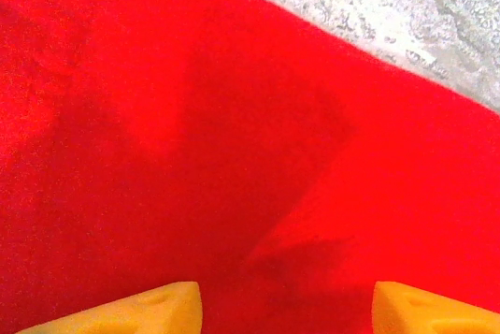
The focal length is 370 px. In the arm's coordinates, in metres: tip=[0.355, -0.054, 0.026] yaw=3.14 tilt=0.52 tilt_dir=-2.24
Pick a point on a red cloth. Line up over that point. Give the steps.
Red cloth: at (176, 131)
Where the gripper would land: (278, 293)
Error right in the picture: about -0.025 m
Error up in the picture: about 0.043 m
Picture right, in the arm's axes = (cos(yaw), sin(yaw)) = (cos(3.14), sin(3.14)) = (-1.000, 0.002)
Picture up, in the arm's axes = (-sin(yaw), cos(yaw)) = (-0.002, -1.000)
Move = error right * picture right + error up * picture up = -0.025 * (-1.000, 0.002) + 0.043 * (-0.002, -1.000) = (0.025, -0.043) m
Goal = tip + move = (0.355, -0.054) + (0.025, -0.043) = (0.380, -0.097) m
Length of the move = sqrt(0.025^2 + (-0.043)^2) = 0.050 m
Lined up to begin with (within 0.02 m)? 0.050 >= 0.02, so no
